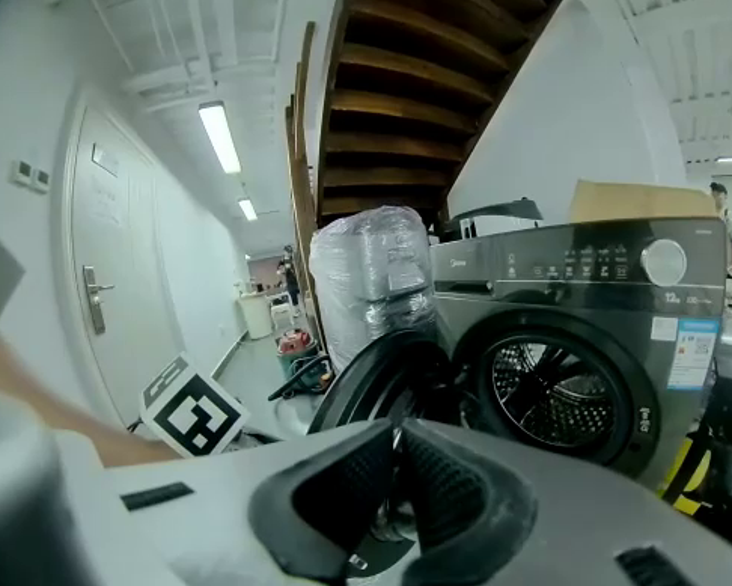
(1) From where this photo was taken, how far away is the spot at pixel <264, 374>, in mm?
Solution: 2159 mm
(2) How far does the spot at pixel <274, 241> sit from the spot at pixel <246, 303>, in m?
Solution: 1.283 m
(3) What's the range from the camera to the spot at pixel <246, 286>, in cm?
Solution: 411.2 cm
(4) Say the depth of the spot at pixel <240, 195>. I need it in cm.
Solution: 358.4 cm
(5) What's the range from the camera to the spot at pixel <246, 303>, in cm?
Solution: 363.0 cm
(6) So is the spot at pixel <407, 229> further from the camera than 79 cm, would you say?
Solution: yes
